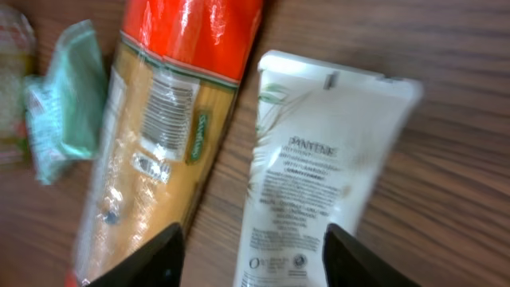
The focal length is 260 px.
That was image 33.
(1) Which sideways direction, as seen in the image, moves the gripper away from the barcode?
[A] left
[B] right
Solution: [B]
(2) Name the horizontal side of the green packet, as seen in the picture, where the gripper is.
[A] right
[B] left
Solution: [A]
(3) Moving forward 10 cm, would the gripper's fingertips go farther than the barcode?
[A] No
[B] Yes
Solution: [B]
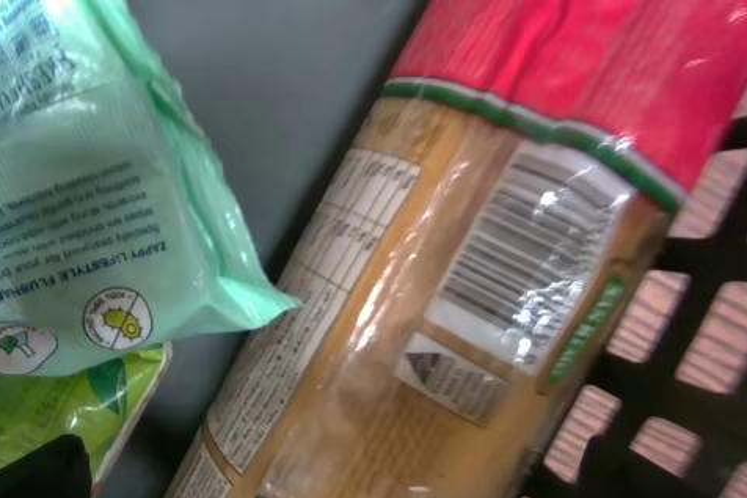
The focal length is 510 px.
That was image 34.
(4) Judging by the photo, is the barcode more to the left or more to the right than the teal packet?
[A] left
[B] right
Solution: [B]
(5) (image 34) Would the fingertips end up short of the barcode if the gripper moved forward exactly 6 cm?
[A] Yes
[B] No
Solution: [B]
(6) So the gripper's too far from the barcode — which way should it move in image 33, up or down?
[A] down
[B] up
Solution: [B]
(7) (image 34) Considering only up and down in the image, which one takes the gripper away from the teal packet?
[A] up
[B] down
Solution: [B]
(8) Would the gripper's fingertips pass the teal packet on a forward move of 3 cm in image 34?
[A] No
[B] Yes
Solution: [B]
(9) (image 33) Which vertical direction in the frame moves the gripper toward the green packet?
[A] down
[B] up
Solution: [B]
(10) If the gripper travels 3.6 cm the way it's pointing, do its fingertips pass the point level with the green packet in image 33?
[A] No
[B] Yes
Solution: [A]
